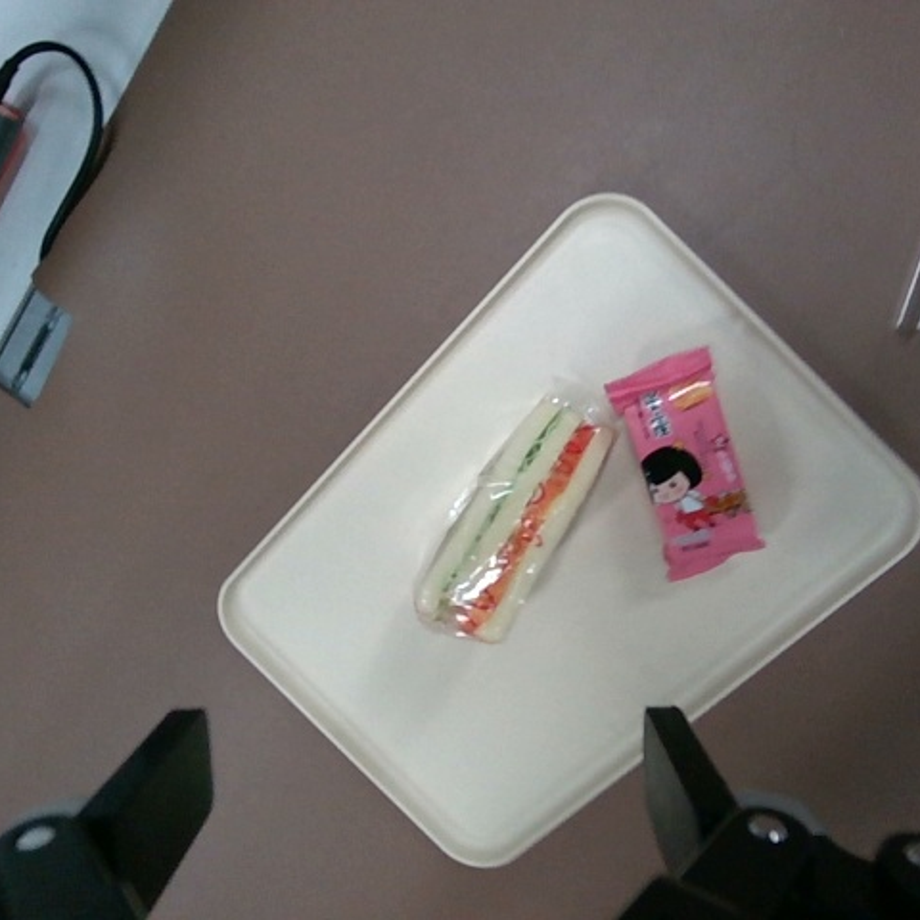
(1) How many meters is the pink snack packet from the camera along each axis? The axes are x right, y down, z forward; give signed x, y, z.
Solution: (0.100, -0.028, 0.390)
